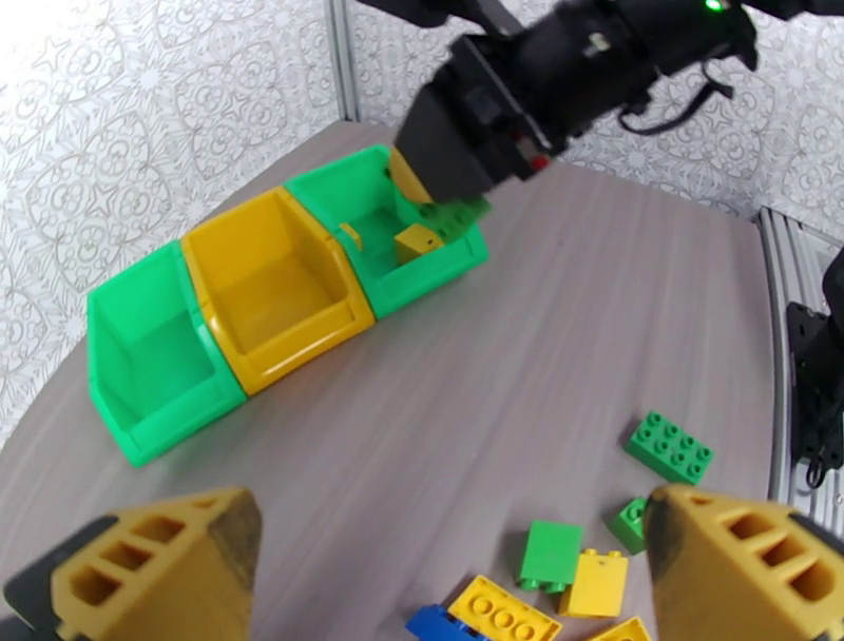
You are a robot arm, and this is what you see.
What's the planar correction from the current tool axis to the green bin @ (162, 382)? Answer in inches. left by 10.4 inches, then down by 5.4 inches
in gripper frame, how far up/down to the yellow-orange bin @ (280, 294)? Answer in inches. down by 3.8 inches
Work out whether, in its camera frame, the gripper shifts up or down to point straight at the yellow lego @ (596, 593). down
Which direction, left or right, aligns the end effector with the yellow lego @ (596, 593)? right
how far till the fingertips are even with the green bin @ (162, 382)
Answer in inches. 8.6 inches
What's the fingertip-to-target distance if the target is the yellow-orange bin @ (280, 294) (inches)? 14.5 inches
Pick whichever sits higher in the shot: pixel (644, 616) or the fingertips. the fingertips
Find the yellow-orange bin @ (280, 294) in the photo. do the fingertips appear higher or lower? lower
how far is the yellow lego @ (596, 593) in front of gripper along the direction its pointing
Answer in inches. 1.7 inches
